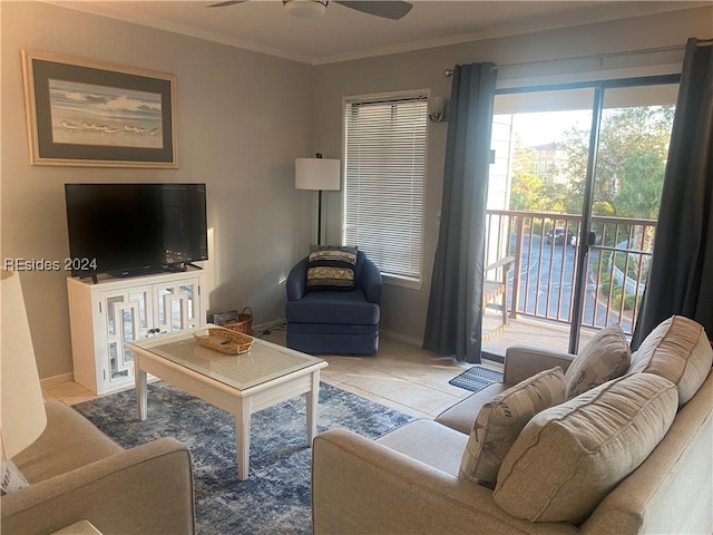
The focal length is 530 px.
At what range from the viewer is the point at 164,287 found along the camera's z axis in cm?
374

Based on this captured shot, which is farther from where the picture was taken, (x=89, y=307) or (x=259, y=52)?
(x=259, y=52)

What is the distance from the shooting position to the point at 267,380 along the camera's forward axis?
2547 millimetres

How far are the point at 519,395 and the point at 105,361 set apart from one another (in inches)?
115

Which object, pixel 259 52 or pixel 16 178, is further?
pixel 259 52

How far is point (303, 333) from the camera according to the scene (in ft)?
13.8

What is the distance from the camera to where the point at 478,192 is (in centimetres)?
396

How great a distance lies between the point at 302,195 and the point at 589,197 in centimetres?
265

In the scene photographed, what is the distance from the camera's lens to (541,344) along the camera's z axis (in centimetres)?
468

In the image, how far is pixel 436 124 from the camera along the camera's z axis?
4.31m

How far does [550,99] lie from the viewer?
3848 mm

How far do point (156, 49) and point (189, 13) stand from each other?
427 millimetres

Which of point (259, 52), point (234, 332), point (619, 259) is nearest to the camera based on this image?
point (234, 332)

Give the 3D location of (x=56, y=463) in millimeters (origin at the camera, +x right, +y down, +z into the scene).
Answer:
(-1054, 687, 1846)

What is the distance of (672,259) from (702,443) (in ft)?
6.53

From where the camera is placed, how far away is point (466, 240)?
13.3ft

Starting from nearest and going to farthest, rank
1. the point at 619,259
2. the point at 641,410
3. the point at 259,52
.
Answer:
the point at 641,410 → the point at 619,259 → the point at 259,52

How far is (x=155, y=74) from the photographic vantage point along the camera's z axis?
3.86 m

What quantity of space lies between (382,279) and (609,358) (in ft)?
9.72

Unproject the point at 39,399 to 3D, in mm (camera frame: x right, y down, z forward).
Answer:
(-626, 261, 1037)

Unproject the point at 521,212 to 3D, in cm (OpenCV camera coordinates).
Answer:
(150, -50, 477)

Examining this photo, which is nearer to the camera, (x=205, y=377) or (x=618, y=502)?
(x=618, y=502)

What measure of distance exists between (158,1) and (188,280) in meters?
1.87
